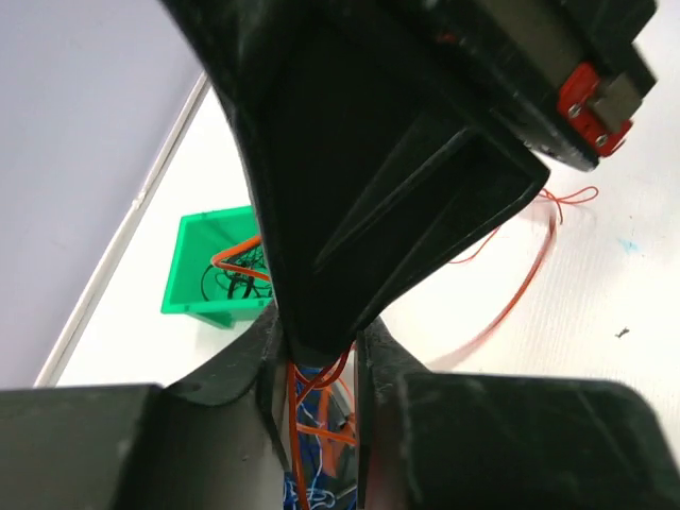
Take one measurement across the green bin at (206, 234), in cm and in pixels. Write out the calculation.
True size ≈ 13.2 cm
Opposite edges: (200, 214), (220, 326)
Size in the image = sqrt((220 - 200)^2 + (326 - 214)^2) = 114 px
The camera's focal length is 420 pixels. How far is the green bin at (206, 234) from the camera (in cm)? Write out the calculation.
Distance = focal length * true size / size in the image = 420 * 13.2 / 114 = 48.6 cm
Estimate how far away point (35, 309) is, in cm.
55.2
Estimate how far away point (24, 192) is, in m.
0.511
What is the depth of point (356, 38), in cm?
7.5
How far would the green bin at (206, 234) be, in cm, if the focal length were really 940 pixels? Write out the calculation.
Distance = focal length * true size / size in the image = 940 * 13.2 / 114 = 108.8 cm
